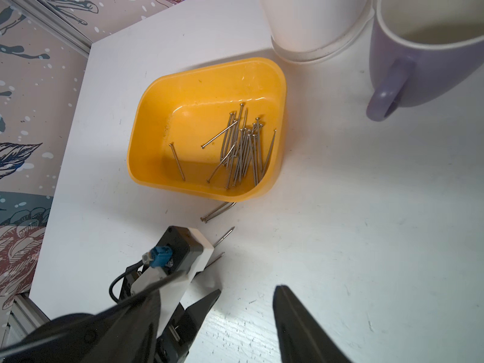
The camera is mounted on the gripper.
the purple mug seen at (426, 63) sideways correction	14.7 cm to the right
the yellow storage box seen at (191, 110) lateral side vs the fingertips	left
the white cutlery holder seen at (314, 28) lateral displacement relative to the gripper	10.6 cm to the right
the purple mug seen at (426, 63) vertical alignment error from the gripper's centerline, hand camera	9.2 cm up
Up/down (gripper camera) from the gripper's centerline to the yellow storage box seen at (191, 110)	up
the white cutlery holder seen at (314, 28) forward separation from the jaw tips along the tool axis	20.7 cm
the purple mug seen at (426, 63) distance from viewpoint	14.3 cm
